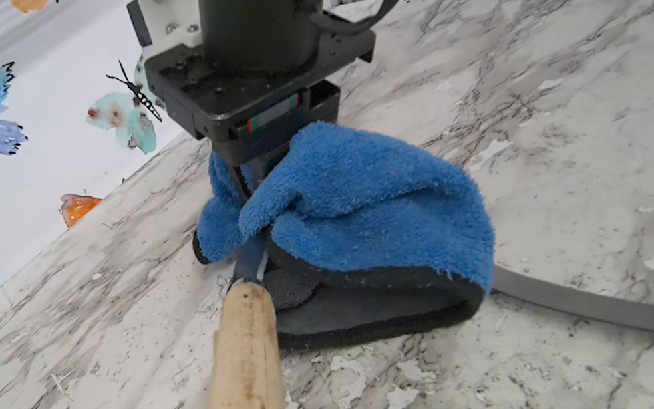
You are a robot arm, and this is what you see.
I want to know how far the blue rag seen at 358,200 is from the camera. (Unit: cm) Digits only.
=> 20.3
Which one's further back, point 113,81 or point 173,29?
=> point 113,81
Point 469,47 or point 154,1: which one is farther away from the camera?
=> point 469,47
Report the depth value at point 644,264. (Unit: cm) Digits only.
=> 23.3
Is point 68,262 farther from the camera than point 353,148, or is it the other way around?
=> point 68,262
